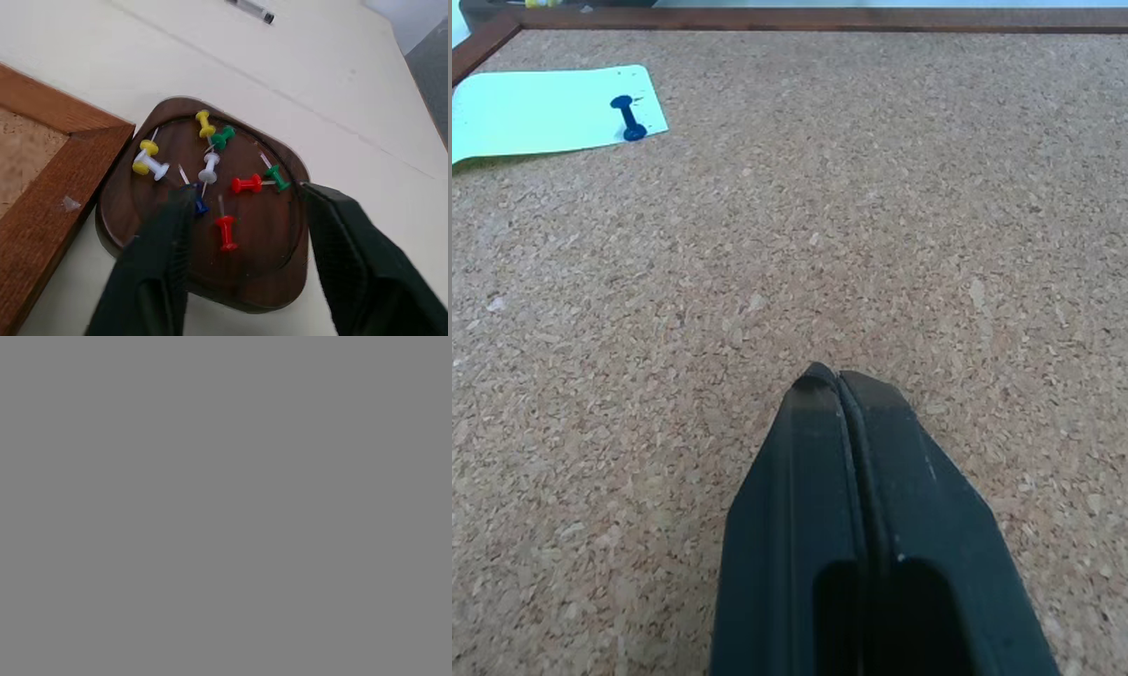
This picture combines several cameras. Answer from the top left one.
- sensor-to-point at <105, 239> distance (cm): 10.2
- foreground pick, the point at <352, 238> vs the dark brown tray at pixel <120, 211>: point at <352, 238>
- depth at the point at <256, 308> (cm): 11.6
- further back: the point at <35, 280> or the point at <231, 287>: point at <231, 287>
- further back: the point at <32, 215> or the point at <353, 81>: point at <353, 81>
